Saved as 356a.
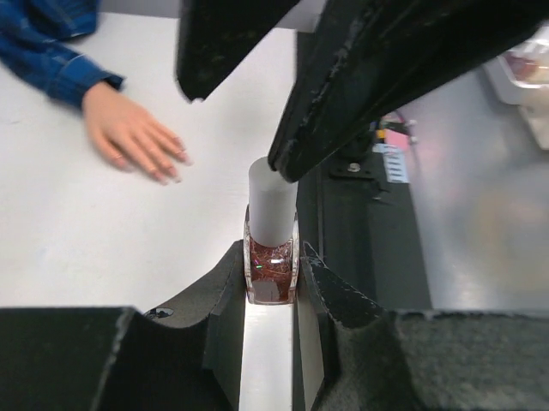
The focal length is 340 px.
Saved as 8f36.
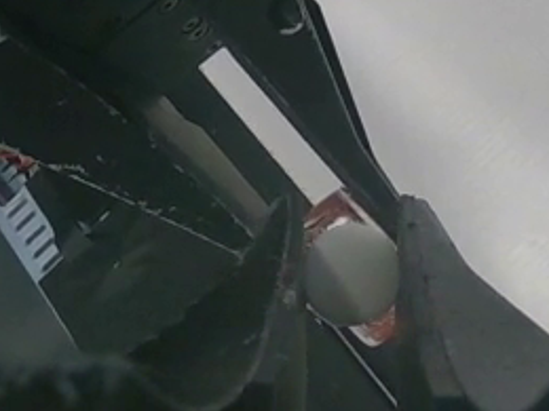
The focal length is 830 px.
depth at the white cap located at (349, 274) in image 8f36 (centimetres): 12.7
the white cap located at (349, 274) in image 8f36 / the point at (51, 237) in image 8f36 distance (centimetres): 43.9
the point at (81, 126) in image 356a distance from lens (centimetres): 49.2
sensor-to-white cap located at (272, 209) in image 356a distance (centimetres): 10.9
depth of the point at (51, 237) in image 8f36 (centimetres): 53.9
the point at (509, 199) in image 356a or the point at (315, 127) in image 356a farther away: point at (509, 199) in image 356a
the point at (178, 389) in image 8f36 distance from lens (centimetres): 7.1
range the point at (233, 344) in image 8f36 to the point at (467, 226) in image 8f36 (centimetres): 38.6
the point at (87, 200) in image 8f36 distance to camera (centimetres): 53.2
